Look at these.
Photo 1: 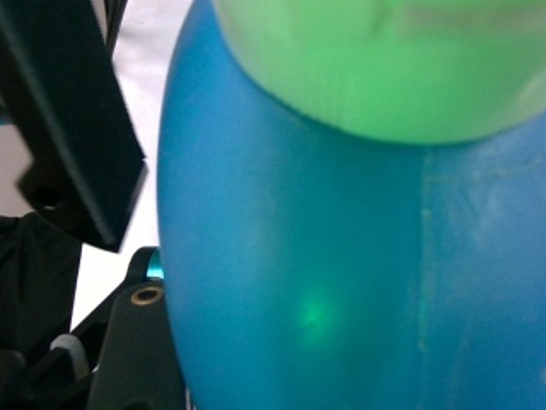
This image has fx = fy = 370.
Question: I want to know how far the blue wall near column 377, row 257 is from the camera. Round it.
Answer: I'd say 6 centimetres.

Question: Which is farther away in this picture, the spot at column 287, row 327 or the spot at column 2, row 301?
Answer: Probably the spot at column 2, row 301.

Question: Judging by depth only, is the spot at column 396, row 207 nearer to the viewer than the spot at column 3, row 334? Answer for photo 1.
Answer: yes

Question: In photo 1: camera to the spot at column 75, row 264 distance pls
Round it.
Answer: It's roughly 39 centimetres from the lens.

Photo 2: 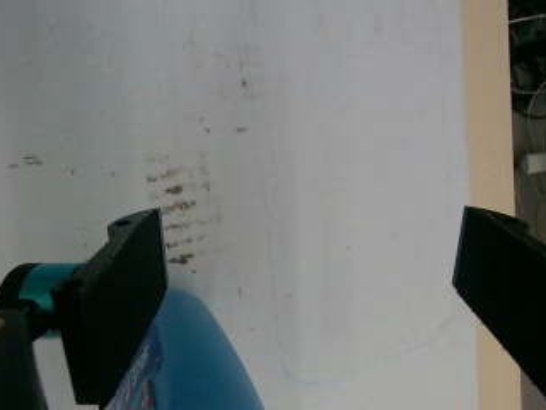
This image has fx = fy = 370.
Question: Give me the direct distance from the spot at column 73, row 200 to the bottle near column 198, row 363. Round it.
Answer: It's about 13 centimetres.

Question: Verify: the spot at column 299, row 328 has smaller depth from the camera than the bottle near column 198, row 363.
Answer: no

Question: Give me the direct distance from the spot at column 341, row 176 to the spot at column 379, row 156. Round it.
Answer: Around 4 centimetres.

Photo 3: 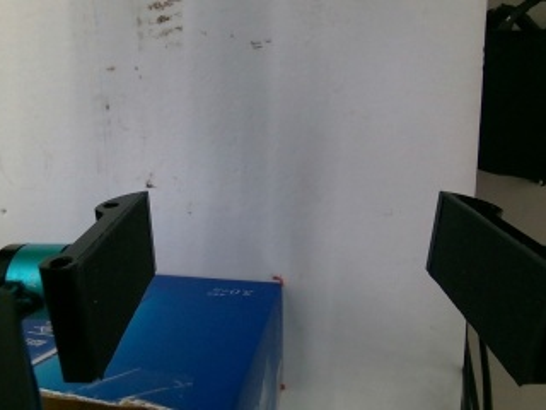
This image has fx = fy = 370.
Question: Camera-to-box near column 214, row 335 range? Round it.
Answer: Around 22 centimetres.

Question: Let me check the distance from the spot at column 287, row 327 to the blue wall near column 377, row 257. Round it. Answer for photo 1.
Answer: I get 2 centimetres.

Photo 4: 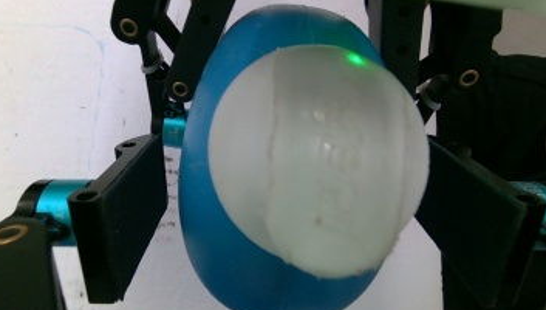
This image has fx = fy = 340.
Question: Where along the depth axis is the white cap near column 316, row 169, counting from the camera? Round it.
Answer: About 6 centimetres from the camera.

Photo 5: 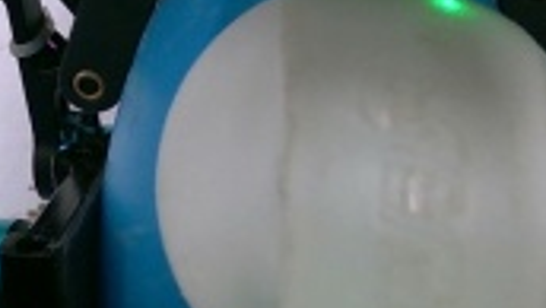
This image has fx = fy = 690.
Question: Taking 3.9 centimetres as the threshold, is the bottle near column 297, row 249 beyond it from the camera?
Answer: yes

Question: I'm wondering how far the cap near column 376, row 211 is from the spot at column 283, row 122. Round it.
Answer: Best guess: 1 centimetre.

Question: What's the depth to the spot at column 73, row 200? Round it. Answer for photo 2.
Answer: Approximately 21 centimetres.

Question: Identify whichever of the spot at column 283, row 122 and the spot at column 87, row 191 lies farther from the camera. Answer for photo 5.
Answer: I'd go with the spot at column 87, row 191.

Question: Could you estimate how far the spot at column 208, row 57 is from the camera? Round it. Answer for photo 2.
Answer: I'd say 24 centimetres.

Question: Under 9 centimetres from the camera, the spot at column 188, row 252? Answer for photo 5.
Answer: yes

